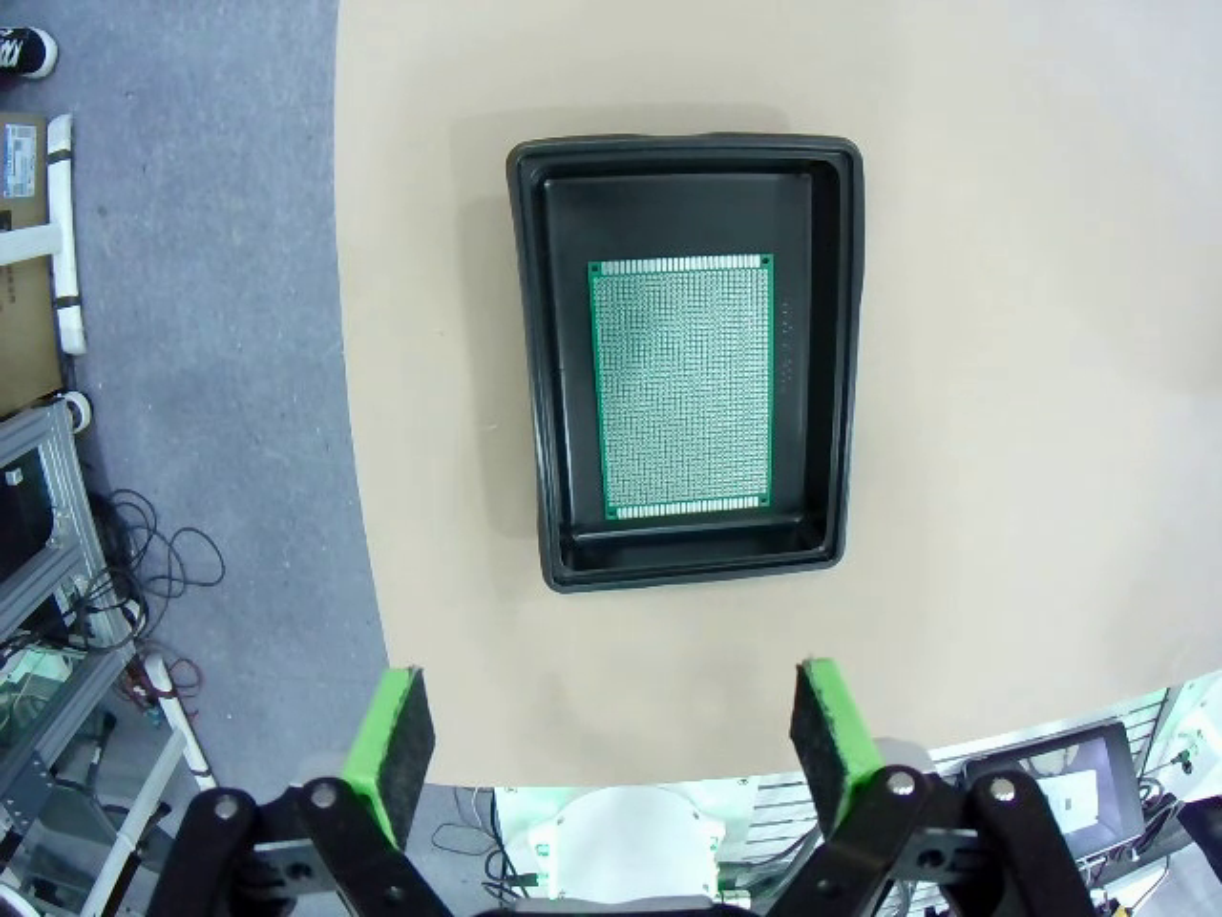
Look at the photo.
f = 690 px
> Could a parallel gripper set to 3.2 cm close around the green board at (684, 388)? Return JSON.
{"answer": false}
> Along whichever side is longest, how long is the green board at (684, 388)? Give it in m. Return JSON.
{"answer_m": 0.118}
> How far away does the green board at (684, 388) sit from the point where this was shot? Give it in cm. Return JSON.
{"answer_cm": 30.1}
